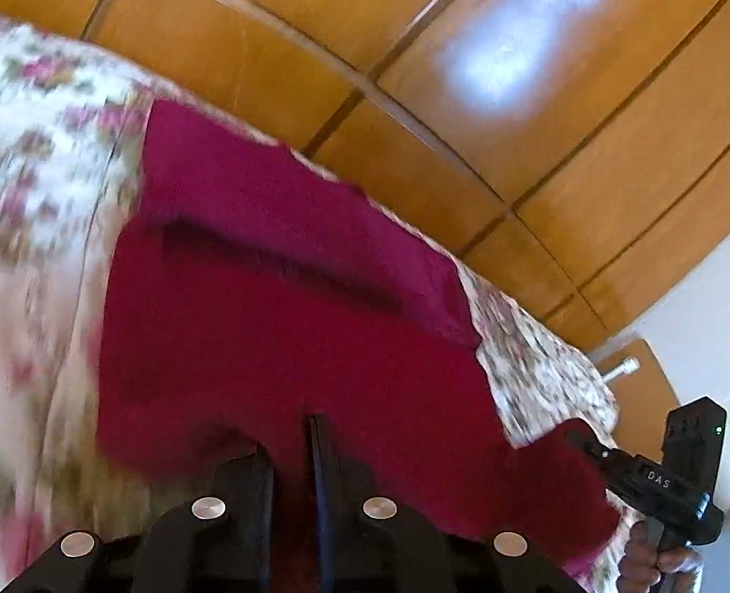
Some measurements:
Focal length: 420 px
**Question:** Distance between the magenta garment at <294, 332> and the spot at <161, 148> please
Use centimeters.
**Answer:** Approx. 18.1 centimeters

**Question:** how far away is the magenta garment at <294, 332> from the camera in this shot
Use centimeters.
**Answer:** Approx. 28.0 centimeters

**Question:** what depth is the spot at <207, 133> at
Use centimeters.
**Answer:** Approx. 34.0 centimeters

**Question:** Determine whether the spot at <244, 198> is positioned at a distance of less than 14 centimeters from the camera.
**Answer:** No

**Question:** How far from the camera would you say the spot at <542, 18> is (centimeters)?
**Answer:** Approx. 52.0 centimeters

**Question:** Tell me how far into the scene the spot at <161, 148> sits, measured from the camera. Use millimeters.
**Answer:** Approx. 293 millimeters

